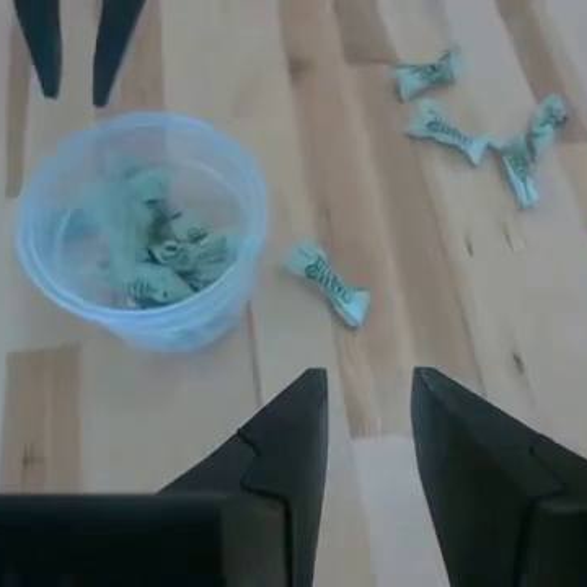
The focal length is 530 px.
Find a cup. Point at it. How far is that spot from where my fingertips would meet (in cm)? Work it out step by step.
Where the fingertips would meet: at (369, 387), depth ≈ 10.9 cm
Cup: at (163, 245), depth ≈ 26.4 cm
Ahead = object depth - fingertip depth = 26.4 - 10.9 = 15.5 cm
Right of the fingertips ≈ -8.7 cm
Down from the fingertips ≈ -4.4 cm
Straight-line distance = √(ahead² + right² + down²) = √(15.5² + (-8.7)² + (-4.4)²) = 18.3 cm
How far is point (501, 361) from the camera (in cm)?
30.1
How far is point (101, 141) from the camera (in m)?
0.246
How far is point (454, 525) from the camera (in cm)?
8.2
